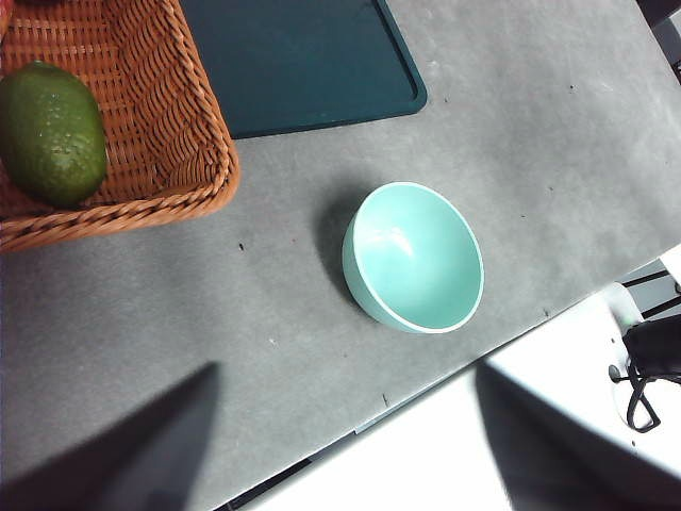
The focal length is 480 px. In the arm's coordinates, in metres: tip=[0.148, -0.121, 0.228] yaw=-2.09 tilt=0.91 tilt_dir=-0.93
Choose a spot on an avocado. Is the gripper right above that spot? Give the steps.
Avocado: pixel (50, 132)
Going straight down, the gripper lands at: (191, 442)
Gap right in the picture ≈ -0.105 m
Gap up in the picture ≈ 0.142 m
Picture right, in the arm's axes = (cos(yaw), sin(yaw)) = (cos(-2.09), sin(-2.09)) = (-0.496, -0.868)
Picture up, in the arm's axes = (-sin(yaw), cos(yaw)) = (0.868, -0.496)
Move = gap right × picture right + gap up × picture up = -0.105 × (-0.496, -0.868) + 0.142 × (0.868, -0.496) = (0.175, 0.021) m
New position = tip + move = (0.148, -0.121) + (0.175, 0.021) = (0.323, -0.100) m
Distance to move = √(0.175² + 0.021²) = 0.176 m
Lined up (within 0.02 m)? 0.176 ≥ 0.02, so no
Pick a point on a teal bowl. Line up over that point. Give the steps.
Teal bowl: pixel (416, 258)
Going straight down, the gripper lands at: (191, 442)
Gap right in the picture ≈ 0.169 m
Gap up in the picture ≈ 0.155 m
Picture right, in the arm's axes = (cos(yaw), sin(yaw)) = (cos(-2.09), sin(-2.09)) = (-0.496, -0.868)
Picture up, in the arm's axes = (-sin(yaw), cos(yaw)) = (0.868, -0.496)
Move = gap right × picture right + gap up × picture up = 0.169 × (-0.496, -0.868) + 0.155 × (0.868, -0.496) = (0.051, -0.224) m
New position = tip + move = (0.148, -0.121) + (0.051, -0.224) = (0.199, -0.345) m
Distance to move = √(0.051² + (-0.224)²) = 0.230 m
Lined up before moving (within 0.02 m)? 0.230 ≥ 0.02, so no
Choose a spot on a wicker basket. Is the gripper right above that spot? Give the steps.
Wicker basket: pixel (159, 128)
Going straight down, the gripper lands at: (191, 442)
Gap right in the picture ≈ -0.054 m
Gap up in the picture ≈ 0.194 m
Picture right, in the arm's axes = (cos(yaw), sin(yaw)) = (cos(-2.09), sin(-2.09)) = (-0.496, -0.868)
Picture up, in the arm's axes = (-sin(yaw), cos(yaw)) = (0.868, -0.496)
Move = gap right × picture right + gap up × picture up = -0.054 × (-0.496, -0.868) + 0.194 × (0.868, -0.496) = (0.195, -0.049) m
New position = tip + move = (0.148, -0.121) + (0.195, -0.049) = (0.343, -0.170) m
Distance to move = √(0.195² + (-0.049)²) = 0.201 m
Lined up (within 0.02 m)? 0.201 ≥ 0.02, so no
